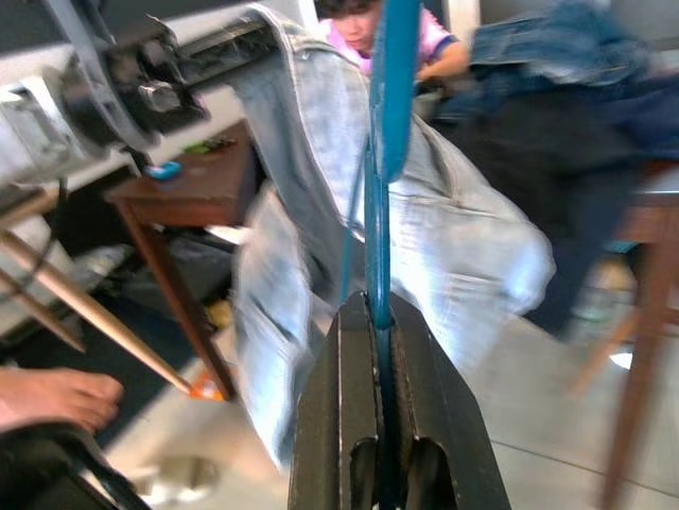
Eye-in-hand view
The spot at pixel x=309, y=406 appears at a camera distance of 71 mm.
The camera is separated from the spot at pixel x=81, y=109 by 224 mm.
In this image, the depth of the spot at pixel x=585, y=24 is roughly 468 mm.
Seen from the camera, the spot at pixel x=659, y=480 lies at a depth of 773 mm.
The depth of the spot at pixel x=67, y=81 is 224 mm.
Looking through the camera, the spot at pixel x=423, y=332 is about 83 mm away.
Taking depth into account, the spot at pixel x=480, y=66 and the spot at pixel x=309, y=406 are 615 mm apart.
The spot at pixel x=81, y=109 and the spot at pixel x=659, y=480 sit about 1037 mm from each other.
